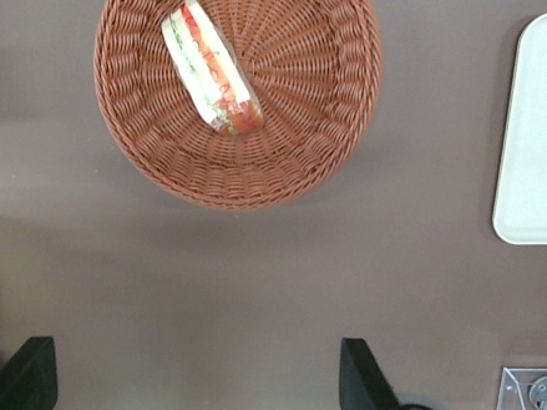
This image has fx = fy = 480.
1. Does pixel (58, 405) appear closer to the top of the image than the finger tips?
No.
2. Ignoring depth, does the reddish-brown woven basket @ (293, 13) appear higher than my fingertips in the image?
Yes.
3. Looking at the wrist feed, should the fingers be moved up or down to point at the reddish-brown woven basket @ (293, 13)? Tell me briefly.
Up, in its own frame.
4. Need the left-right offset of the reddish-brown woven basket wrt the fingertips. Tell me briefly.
It comes to 74 mm to the right.
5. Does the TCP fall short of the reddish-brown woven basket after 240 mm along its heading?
Yes
